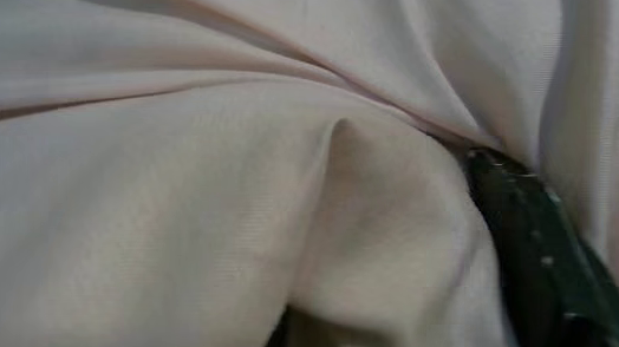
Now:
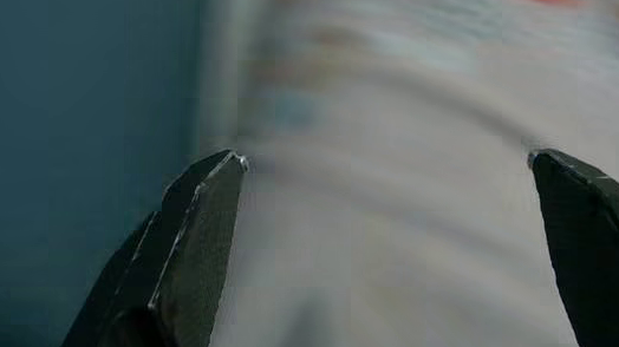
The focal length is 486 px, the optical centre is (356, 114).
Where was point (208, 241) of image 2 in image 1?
on the gripper
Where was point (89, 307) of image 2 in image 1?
on the gripper
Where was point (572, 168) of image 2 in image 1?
on the gripper
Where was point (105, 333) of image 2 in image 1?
on the gripper
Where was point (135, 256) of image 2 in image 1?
on the gripper
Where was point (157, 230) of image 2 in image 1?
on the gripper
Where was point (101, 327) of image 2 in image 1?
on the gripper
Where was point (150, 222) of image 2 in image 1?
on the gripper
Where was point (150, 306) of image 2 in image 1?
on the gripper
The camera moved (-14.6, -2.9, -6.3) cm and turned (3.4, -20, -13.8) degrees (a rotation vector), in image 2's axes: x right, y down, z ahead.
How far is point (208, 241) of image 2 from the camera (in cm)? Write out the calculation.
In image 1: it moves with the camera, so can't triangulate
Estimated depth ≈ 8.7 cm
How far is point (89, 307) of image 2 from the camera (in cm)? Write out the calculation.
In image 1: it moves with the camera, so can't triangulate
Estimated depth ≈ 6.7 cm
